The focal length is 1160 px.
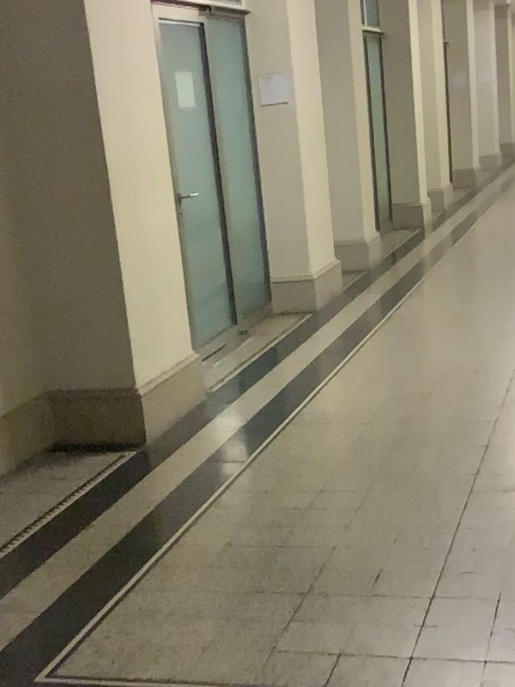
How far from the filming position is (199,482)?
4.84 metres

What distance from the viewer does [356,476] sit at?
469 centimetres

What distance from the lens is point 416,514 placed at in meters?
4.20

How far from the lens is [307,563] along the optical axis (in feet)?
12.7

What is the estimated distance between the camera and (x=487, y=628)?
128 inches

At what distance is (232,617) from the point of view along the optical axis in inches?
139
